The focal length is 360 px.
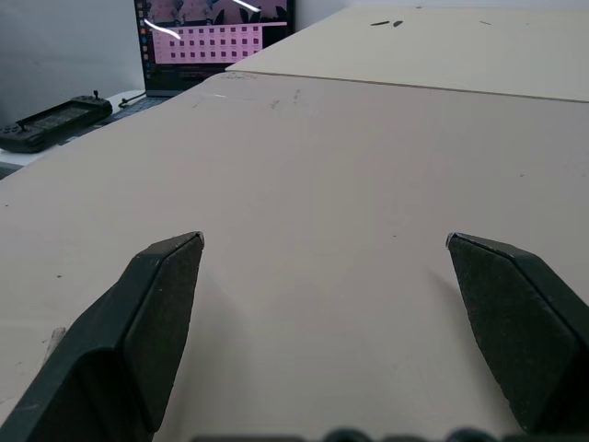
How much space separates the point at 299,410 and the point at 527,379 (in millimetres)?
50

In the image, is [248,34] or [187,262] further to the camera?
[248,34]

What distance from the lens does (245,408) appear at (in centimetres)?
8.8

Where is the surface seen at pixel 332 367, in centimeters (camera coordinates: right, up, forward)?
(1.0, -3.9, 9.7)

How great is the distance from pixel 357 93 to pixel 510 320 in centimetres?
23.5

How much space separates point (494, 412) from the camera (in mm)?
86

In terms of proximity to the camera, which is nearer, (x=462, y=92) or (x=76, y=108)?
(x=462, y=92)

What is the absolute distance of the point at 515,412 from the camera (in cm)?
7.2

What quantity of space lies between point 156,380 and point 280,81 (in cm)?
28.5

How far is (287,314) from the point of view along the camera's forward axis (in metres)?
0.111

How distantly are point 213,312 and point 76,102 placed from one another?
34.62 inches

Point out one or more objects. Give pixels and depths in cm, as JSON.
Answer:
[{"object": "black controller", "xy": [54, 121], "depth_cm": 74.0}, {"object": "laptop", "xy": [217, 41], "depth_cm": 74.1}]

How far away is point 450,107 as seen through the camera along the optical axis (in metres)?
0.247

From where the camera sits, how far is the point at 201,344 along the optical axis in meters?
0.103

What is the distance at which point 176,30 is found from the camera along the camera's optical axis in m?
0.754

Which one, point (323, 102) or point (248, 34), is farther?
point (248, 34)

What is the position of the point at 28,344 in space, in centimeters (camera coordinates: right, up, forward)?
(-7.8, -3.6, 10.5)

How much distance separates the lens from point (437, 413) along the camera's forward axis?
3.38 inches
